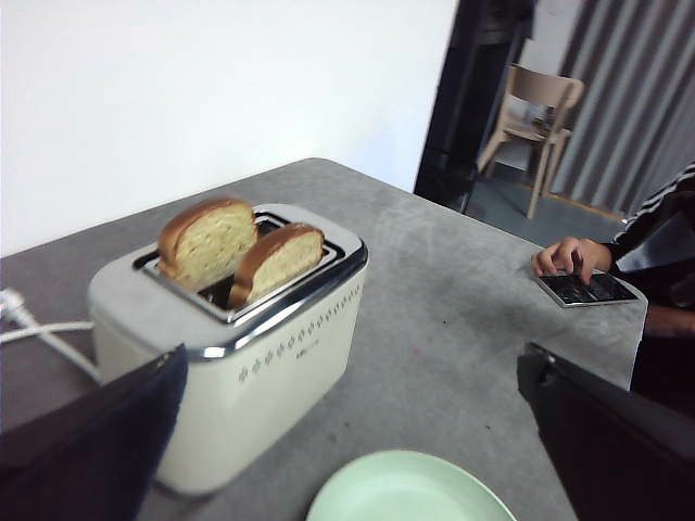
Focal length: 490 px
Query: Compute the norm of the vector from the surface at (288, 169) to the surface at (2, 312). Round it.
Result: ~66 centimetres.
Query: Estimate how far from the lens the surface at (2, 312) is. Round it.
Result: ~58 centimetres.
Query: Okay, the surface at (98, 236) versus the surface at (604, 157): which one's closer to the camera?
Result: The surface at (98, 236).
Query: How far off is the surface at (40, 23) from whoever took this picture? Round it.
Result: ~60 centimetres.
